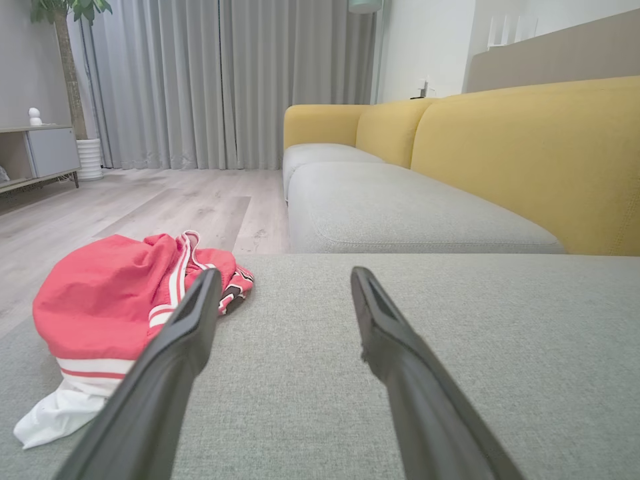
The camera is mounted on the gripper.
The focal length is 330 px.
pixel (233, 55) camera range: 134 inches
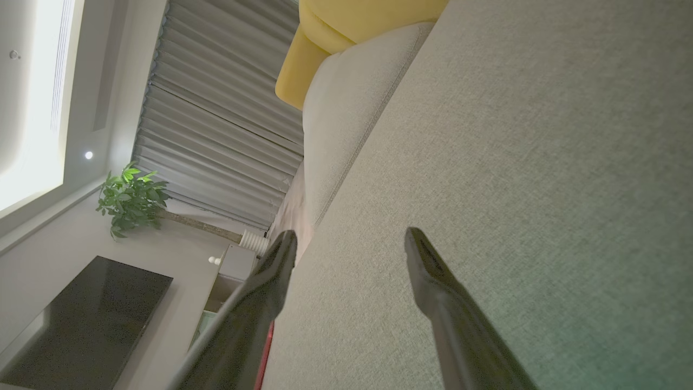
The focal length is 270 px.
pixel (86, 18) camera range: 91 inches
